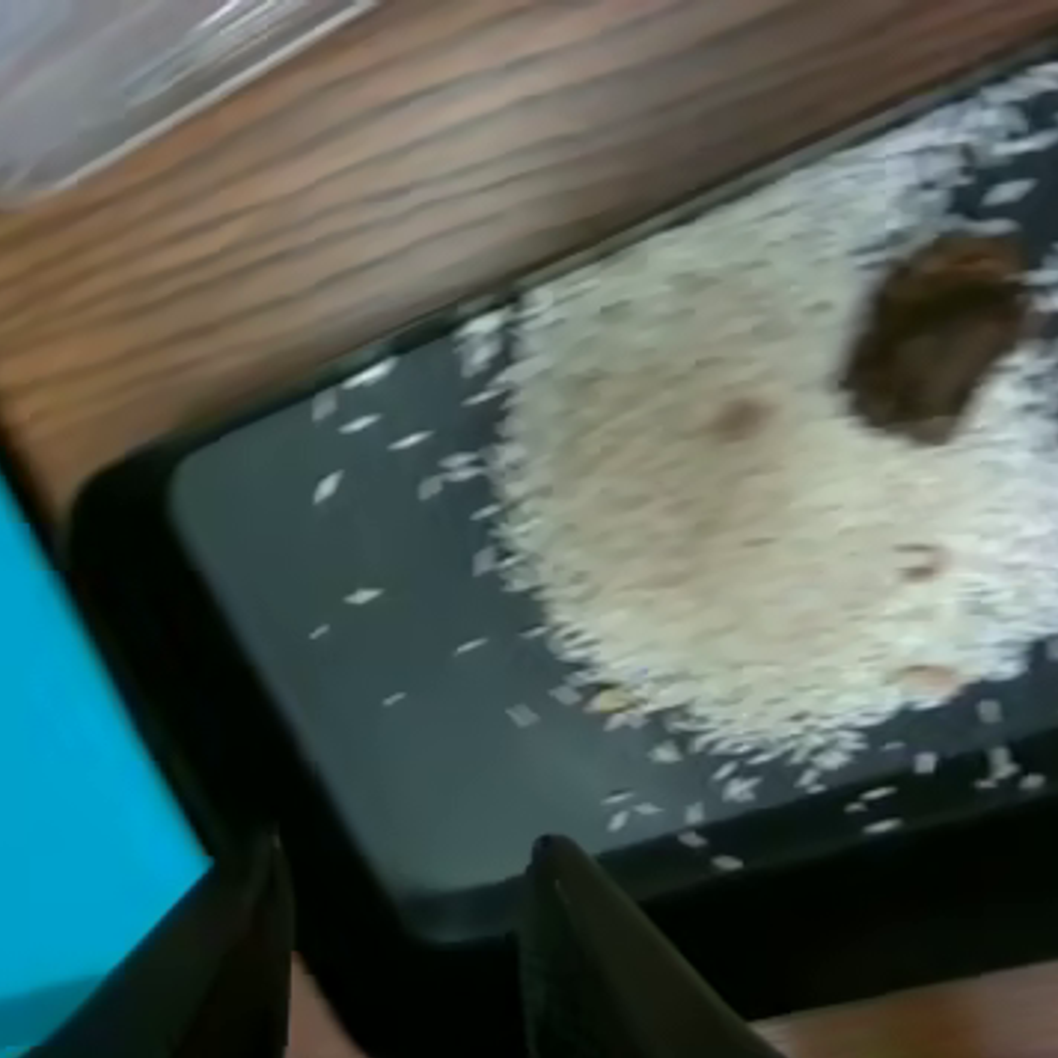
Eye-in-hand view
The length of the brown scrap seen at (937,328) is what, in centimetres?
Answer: 4.6 cm
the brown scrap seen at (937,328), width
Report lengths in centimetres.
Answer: 2.8 cm
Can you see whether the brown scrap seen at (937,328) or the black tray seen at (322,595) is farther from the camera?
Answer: the black tray
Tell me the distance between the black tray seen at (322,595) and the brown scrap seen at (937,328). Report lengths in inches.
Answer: 6.0 in
